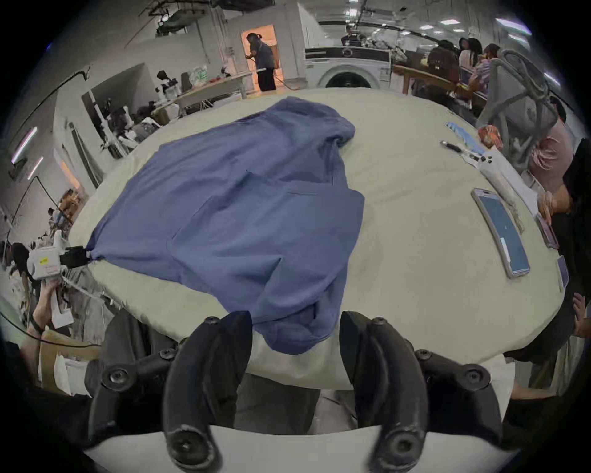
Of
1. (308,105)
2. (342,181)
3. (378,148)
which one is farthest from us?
(308,105)

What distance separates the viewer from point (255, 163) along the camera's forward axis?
0.262 m

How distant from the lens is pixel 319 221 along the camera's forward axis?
0.578ft

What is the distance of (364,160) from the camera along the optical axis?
0.783ft

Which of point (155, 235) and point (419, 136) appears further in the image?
point (419, 136)

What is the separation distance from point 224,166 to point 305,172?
153 mm

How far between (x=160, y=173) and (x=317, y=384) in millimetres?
494

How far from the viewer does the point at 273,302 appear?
153 millimetres

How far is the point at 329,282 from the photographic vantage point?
16.8 centimetres

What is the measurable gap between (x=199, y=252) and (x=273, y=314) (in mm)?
106

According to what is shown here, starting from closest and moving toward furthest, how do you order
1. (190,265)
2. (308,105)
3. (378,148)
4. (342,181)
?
(190,265) → (342,181) → (378,148) → (308,105)

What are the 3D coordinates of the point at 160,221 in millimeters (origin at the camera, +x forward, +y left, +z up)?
(231, 221, 26)

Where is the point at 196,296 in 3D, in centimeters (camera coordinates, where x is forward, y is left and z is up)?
(15.8, 10.3, -6.2)

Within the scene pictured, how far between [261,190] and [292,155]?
0.274 ft

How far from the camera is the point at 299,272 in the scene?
6.98 inches

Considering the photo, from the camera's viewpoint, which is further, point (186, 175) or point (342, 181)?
point (186, 175)

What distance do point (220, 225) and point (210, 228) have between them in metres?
0.015

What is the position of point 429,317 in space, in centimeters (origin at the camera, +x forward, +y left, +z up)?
(11.4, -11.9, -7.2)

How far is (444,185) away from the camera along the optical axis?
19.4 centimetres

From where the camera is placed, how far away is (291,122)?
330 mm

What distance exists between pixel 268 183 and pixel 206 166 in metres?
0.157

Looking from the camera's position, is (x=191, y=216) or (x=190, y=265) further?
(x=191, y=216)

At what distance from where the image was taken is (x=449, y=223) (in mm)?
159
